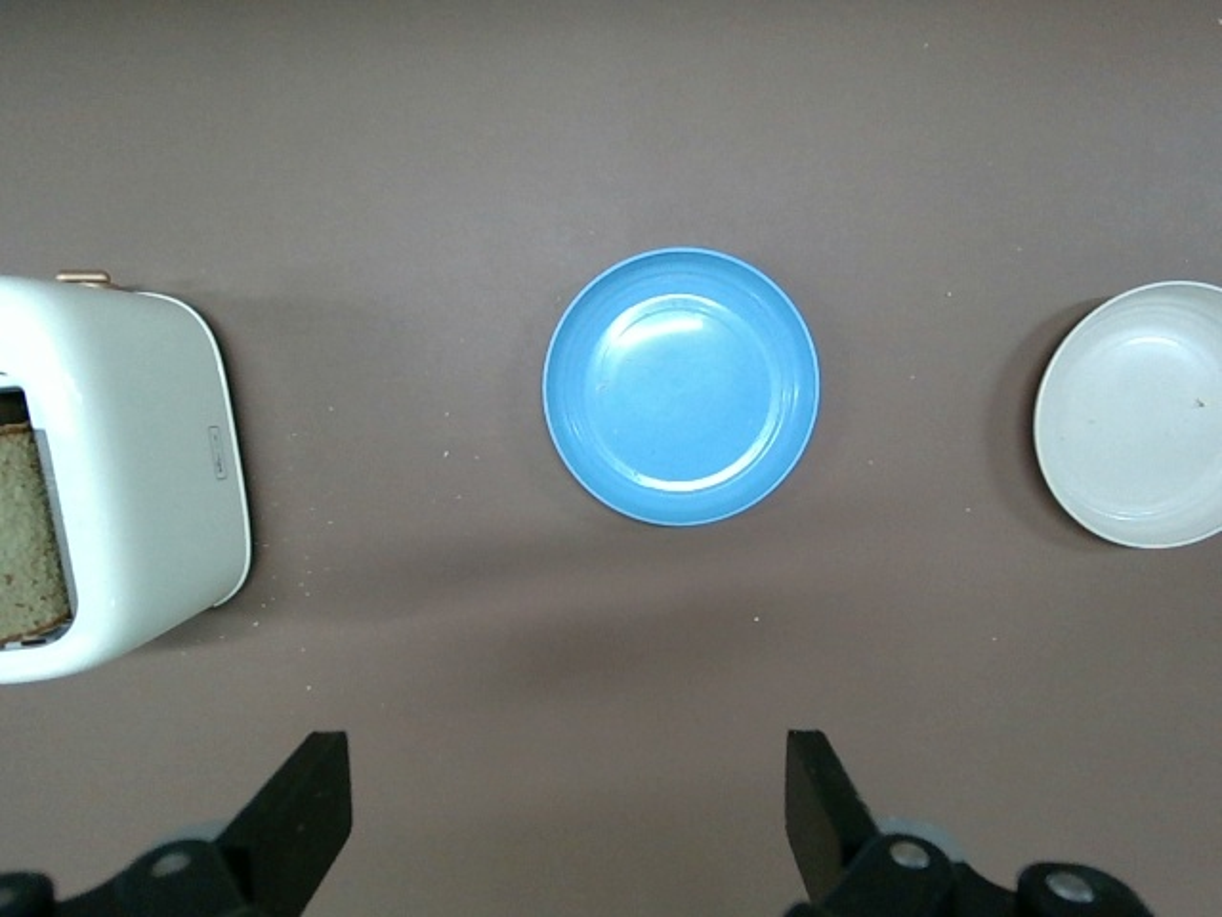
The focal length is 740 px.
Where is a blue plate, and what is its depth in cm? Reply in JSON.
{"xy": [680, 371], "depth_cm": 54.2}
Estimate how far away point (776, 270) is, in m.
0.544
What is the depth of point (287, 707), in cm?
57.6
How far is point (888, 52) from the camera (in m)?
0.527
